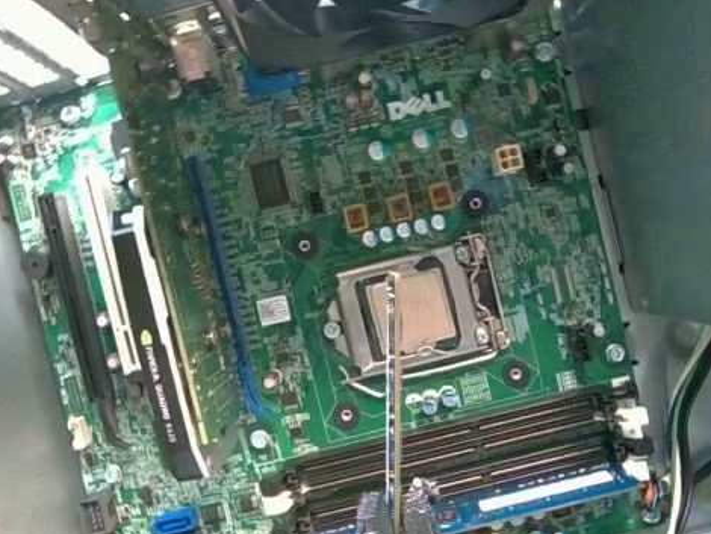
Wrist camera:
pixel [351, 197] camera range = 10.1 in
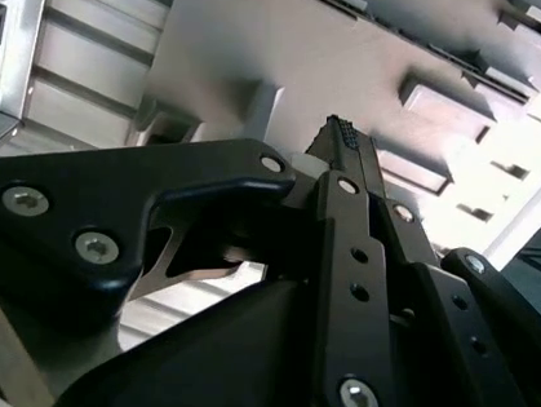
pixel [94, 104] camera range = 13.2 in
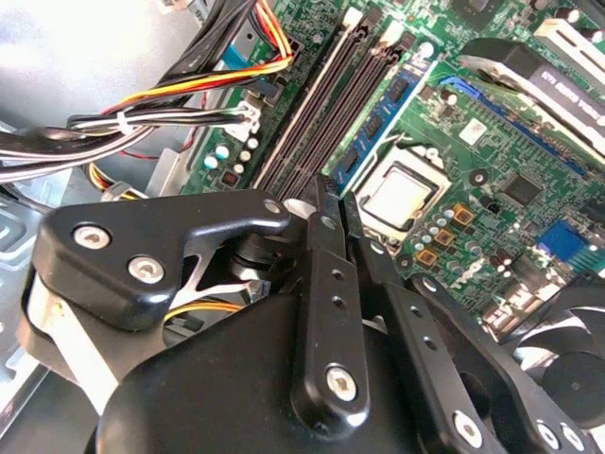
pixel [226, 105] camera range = 8.4 in
